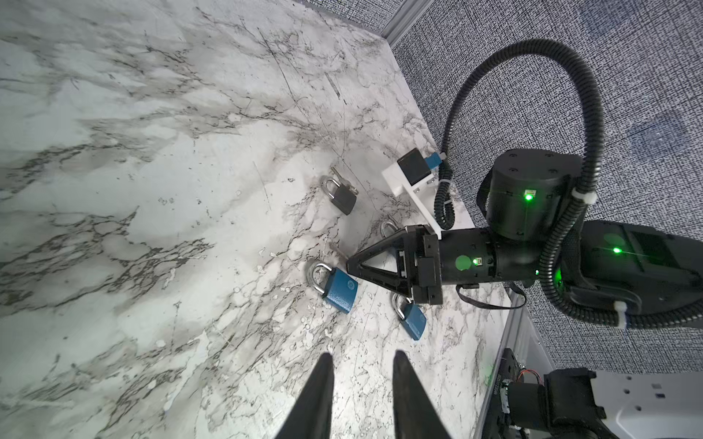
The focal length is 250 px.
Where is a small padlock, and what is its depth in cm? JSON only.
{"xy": [338, 291], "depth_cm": 27.0}
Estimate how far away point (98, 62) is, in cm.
20.3
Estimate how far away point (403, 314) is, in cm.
34.0
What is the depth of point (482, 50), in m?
0.562
